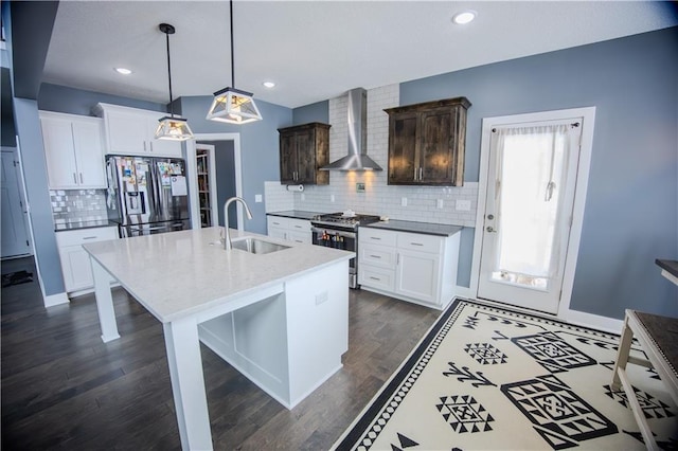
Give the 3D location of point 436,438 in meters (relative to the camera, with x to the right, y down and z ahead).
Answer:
(0.54, 1.18, 1.57)

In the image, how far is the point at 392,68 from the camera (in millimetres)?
3191

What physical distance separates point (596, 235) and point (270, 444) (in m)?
3.24

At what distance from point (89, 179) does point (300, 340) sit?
3882 millimetres

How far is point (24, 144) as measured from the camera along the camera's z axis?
10.0ft

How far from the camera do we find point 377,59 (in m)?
2.96

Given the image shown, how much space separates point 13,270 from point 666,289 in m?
8.41

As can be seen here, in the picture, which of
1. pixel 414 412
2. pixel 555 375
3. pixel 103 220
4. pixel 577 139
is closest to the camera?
pixel 414 412

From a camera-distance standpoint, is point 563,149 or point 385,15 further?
point 563,149

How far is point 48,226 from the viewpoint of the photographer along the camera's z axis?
3.22 m

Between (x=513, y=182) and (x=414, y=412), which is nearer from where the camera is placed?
(x=414, y=412)

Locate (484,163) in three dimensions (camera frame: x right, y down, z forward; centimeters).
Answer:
(164, -70, 318)

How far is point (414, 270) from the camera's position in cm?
323

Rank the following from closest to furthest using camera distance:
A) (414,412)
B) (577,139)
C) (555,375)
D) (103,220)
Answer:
(414,412)
(555,375)
(577,139)
(103,220)

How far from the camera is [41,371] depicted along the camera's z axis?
7.04ft

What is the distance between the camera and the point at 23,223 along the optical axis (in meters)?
5.43

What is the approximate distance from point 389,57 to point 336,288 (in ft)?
7.92

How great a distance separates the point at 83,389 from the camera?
1.97 metres

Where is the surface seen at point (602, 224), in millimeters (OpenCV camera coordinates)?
(2472, -5, 2652)

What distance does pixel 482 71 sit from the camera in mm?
3117

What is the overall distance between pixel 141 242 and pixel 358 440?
7.54 feet

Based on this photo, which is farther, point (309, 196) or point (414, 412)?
point (309, 196)

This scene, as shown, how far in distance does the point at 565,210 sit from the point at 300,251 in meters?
2.64
